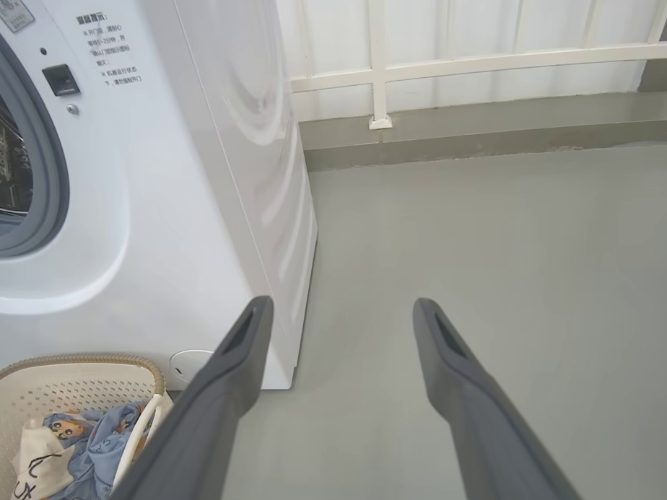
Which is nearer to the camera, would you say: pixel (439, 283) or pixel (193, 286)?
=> pixel (193, 286)
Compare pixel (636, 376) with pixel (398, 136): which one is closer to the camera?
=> pixel (636, 376)
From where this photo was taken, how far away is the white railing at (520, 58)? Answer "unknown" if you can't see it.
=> approx. 958 mm
